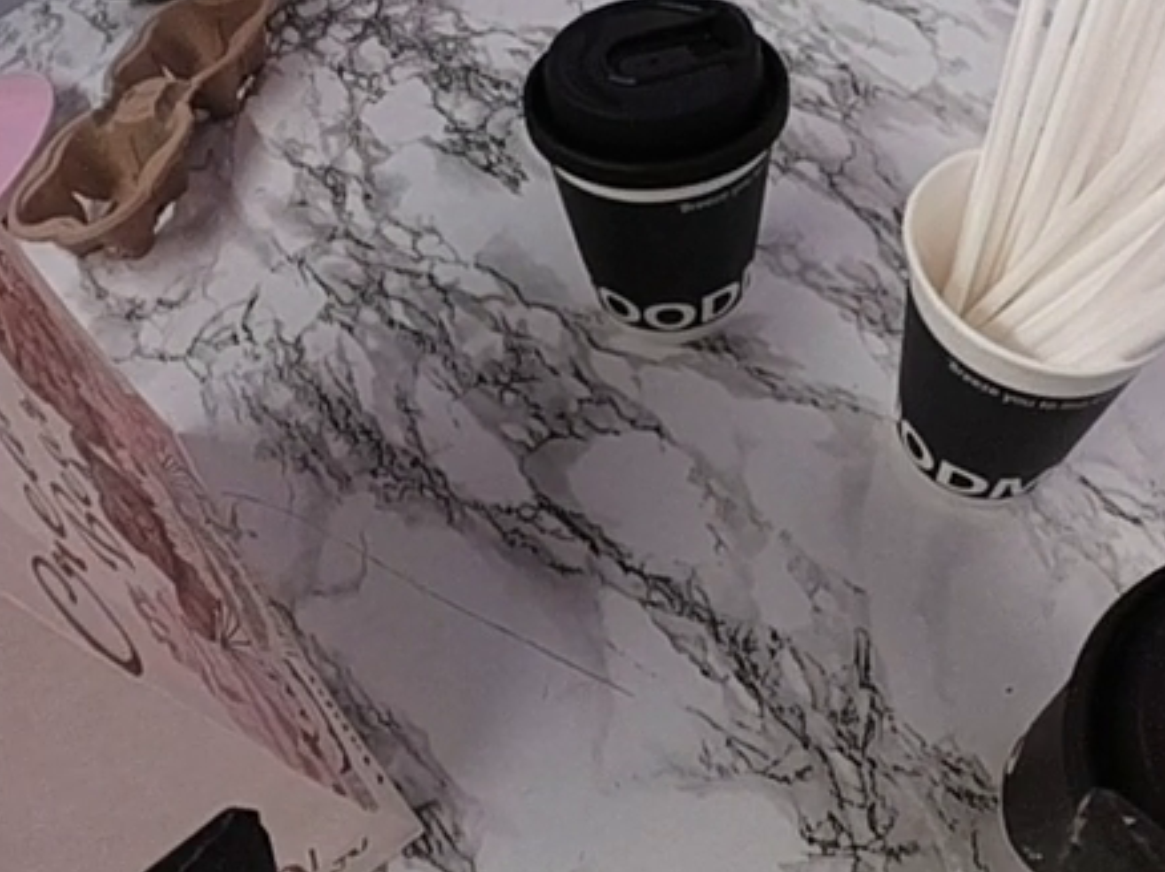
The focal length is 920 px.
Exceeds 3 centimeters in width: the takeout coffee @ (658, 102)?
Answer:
yes
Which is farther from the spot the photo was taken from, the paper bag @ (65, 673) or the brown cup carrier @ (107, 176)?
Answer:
the brown cup carrier
